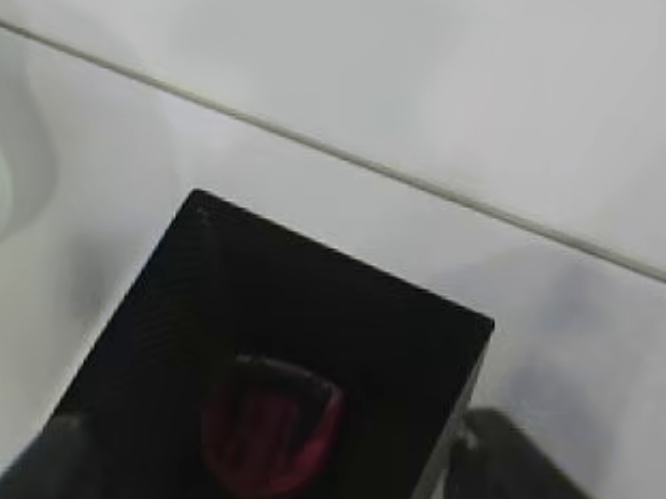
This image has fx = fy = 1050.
Question: What gripper opening do I need for the red sharpener?
Answer: Something like 3.8cm.

Question: Report the depth value at the red sharpener.
Answer: Maybe 29.8cm.

